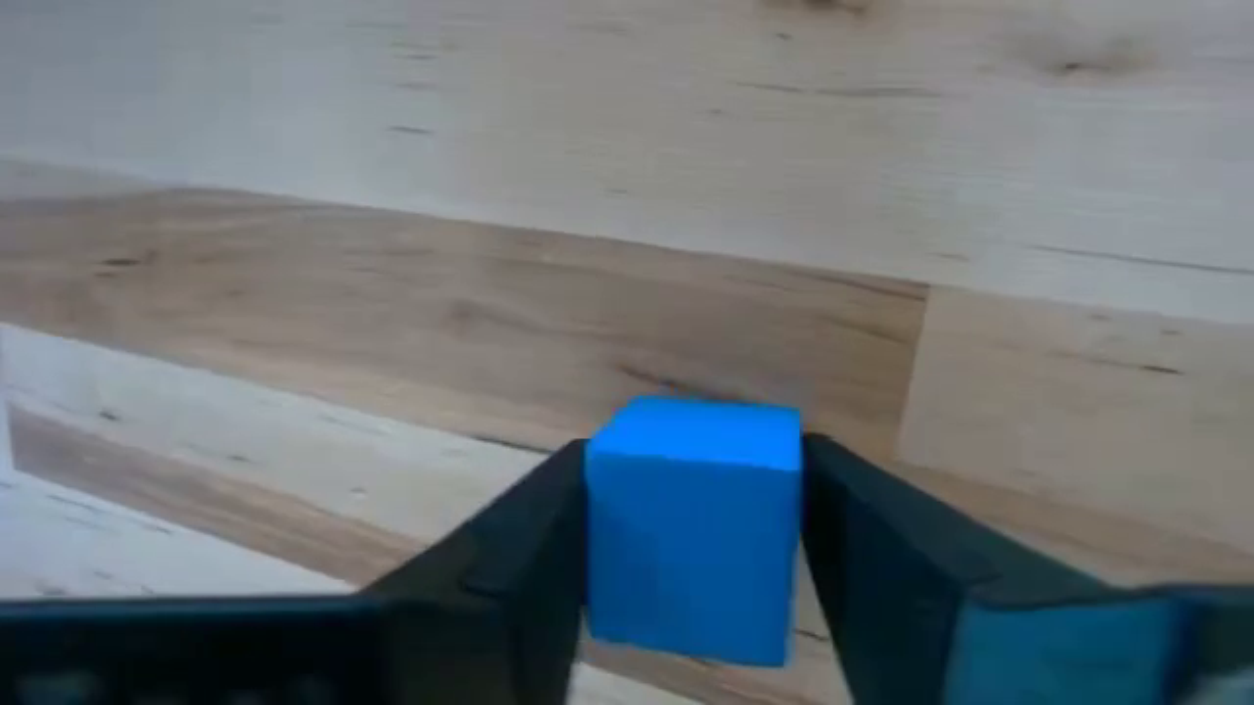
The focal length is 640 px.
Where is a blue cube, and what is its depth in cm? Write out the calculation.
Position in the image: (694, 519)
Opposite edges: (588, 526), (798, 537)
Span in the image = √((798 − 588)² + (537 − 526)²) = 210 px
Real span ≈ 2.9 cm
Depth = focal length × real span / span in the image = 640 × 2.9 / 210 = 8.8 cm
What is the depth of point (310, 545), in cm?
15.2
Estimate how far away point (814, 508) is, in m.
0.093
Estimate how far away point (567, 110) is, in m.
0.112
